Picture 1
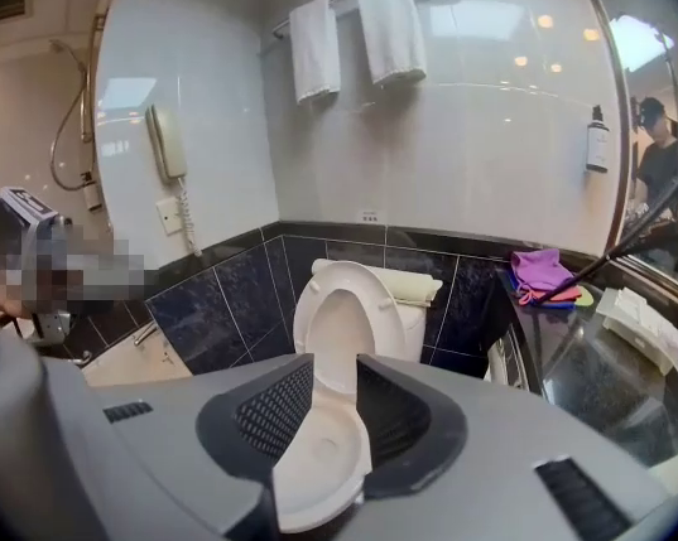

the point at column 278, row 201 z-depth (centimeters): 74
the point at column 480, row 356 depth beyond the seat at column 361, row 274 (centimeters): 13
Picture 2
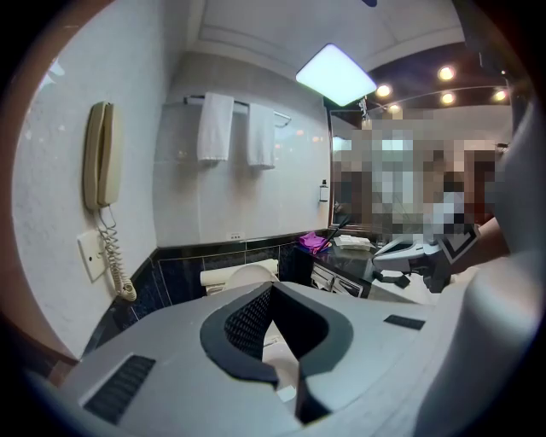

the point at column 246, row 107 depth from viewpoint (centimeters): 61
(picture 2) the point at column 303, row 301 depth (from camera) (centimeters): 7
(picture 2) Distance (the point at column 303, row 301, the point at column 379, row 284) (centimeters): 58
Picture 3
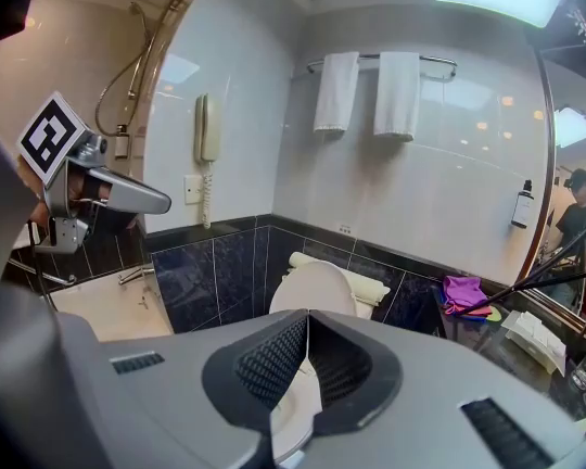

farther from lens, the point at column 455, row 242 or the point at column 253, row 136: point at column 253, row 136
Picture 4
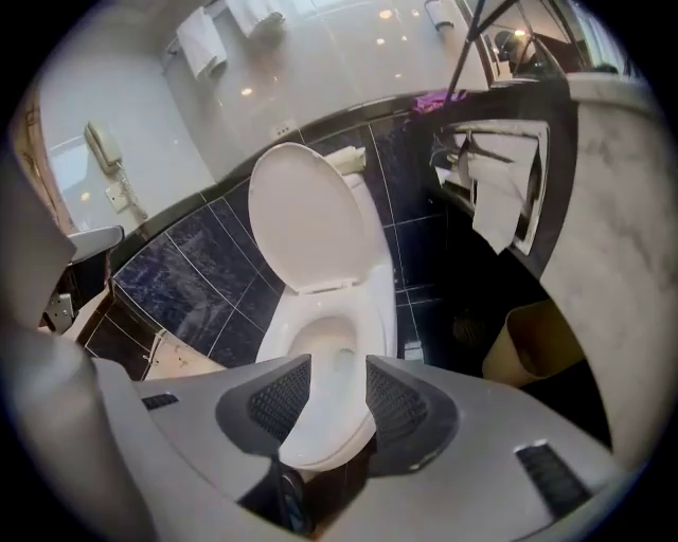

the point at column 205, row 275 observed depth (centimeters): 51
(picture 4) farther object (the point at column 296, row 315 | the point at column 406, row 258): point at column 406, row 258
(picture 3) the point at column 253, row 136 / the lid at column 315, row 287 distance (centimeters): 65
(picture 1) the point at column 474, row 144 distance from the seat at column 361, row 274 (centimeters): 45
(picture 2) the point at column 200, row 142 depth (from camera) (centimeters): 47
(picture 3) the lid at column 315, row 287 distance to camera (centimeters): 57
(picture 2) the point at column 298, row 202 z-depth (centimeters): 86
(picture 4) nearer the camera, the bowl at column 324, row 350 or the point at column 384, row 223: bowl at column 324, row 350
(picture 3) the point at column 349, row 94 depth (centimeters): 46
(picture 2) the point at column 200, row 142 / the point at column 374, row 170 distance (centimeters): 124
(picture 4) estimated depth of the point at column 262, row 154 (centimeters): 50
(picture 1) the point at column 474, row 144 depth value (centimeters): 37
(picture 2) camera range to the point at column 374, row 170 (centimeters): 88
